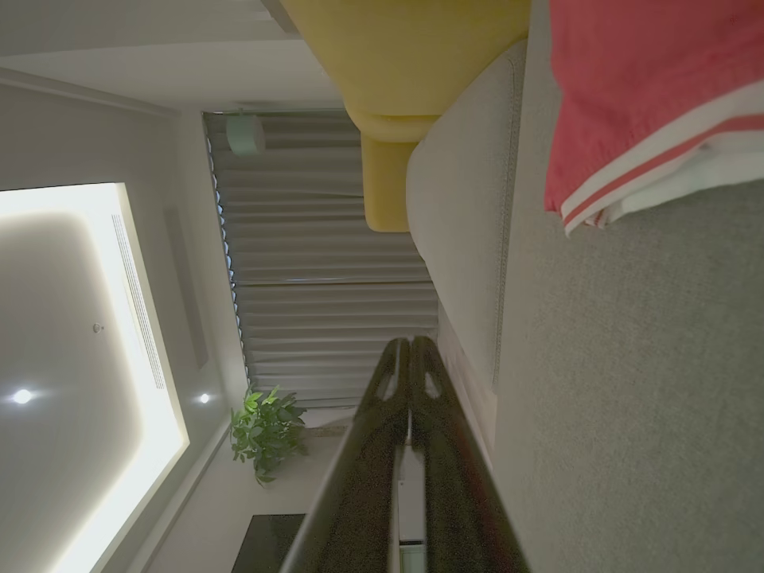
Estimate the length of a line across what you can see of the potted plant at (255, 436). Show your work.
True size ≈ 62.6 cm
Edges: (230, 438), (301, 434)
Size in pixels = √((301 - 230)² + (438 - 434)²) = 71 px
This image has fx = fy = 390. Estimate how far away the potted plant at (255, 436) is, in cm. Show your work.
Depth = focal length · true size / size in pixels = 390 · 62.6 / 71 = 343.9 cm
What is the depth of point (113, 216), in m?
2.46
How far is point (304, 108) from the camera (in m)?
3.20
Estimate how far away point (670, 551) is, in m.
0.17
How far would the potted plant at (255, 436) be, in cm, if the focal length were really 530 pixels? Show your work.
Depth = focal length · true size / size in pixels = 530 · 62.6 / 71 = 467.3 cm
